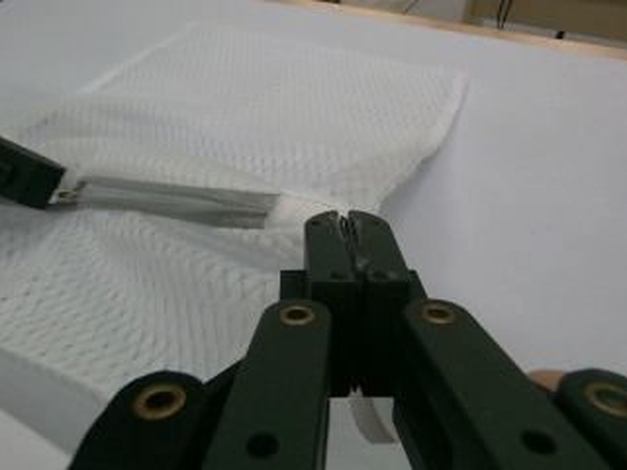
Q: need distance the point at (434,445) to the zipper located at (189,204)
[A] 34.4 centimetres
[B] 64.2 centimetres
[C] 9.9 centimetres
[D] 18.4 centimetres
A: D
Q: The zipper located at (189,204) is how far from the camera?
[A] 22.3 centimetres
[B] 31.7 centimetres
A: A
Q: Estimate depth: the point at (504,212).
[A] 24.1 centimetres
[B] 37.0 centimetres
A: A
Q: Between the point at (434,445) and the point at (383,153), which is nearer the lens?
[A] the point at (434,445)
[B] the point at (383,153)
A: A
